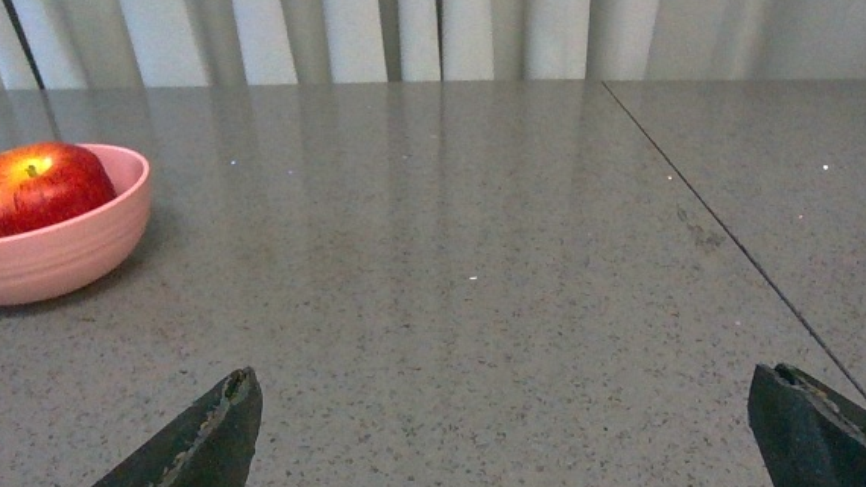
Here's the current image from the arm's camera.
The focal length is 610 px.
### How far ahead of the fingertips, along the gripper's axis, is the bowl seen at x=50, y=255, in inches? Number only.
6.6

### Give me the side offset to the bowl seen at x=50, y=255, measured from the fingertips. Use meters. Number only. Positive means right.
-0.192

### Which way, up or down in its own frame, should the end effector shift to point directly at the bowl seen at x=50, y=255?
down

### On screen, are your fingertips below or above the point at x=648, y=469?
above

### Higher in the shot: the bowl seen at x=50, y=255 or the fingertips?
the bowl seen at x=50, y=255

